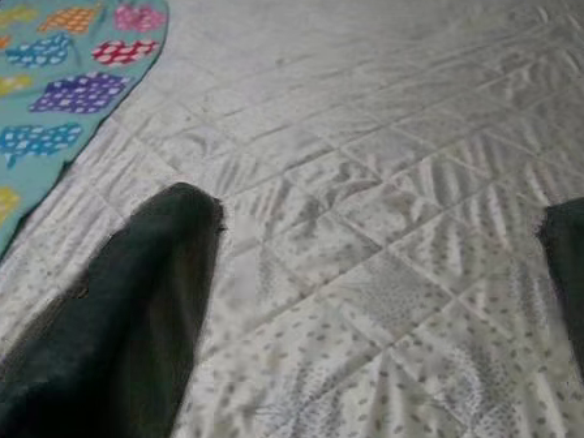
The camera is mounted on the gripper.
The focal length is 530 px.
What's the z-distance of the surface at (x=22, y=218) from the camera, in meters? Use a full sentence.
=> Measured from the camera, the surface at (x=22, y=218) is 0.687m away.
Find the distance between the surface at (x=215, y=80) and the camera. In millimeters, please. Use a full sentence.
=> The surface at (x=215, y=80) has a depth from the camera of 940mm.
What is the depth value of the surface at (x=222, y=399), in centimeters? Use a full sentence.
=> From where the picture was taken, the surface at (x=222, y=399) is about 47.2cm away.
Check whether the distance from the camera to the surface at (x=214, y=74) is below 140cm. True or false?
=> True.
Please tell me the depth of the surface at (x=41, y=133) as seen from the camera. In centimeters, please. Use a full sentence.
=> Looking through the camera, the surface at (x=41, y=133) is about 84.0cm away.
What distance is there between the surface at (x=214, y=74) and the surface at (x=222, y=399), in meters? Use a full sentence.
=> Taking depth into account, the surface at (x=214, y=74) and the surface at (x=222, y=399) are 0.639m apart.
